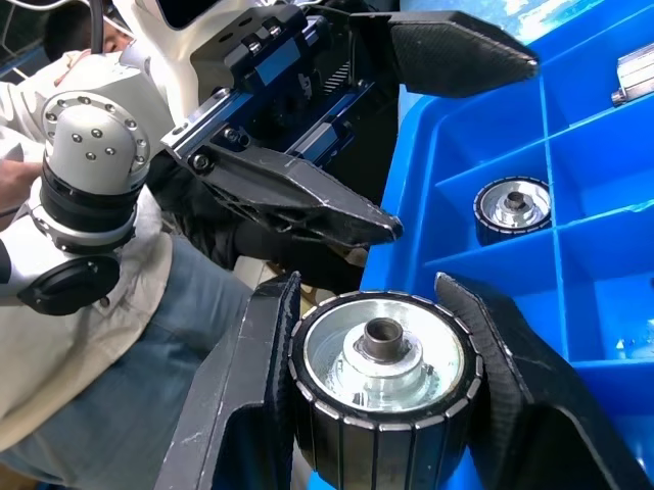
**Question:** Could you tell me how far apart the surface at (497,31) and the surface at (548,111) really are in m? Return JSON.
**Answer:** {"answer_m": 0.089}

**Question:** Could you estimate how far the surface at (166,344) is from the camera in m? Return JSON.
**Answer:** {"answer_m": 0.583}

**Question:** How much distance lies between the surface at (154,351) and the surface at (59,403), point to point in m? Return JSON.
**Answer:** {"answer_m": 0.124}

**Question:** What margin of depth does the surface at (548,111) have over the surface at (194,139) in m? Return JSON.
**Answer:** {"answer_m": 0.054}

**Question:** depth check: the surface at (59,403) vs the surface at (154,351), which is farther
Return JSON.
**Answer:** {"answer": "surface at (154,351)"}

**Question:** For this image, determine the depth of the surface at (219,181). Report lengths in m. Return JSON.
**Answer:** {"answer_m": 0.130}

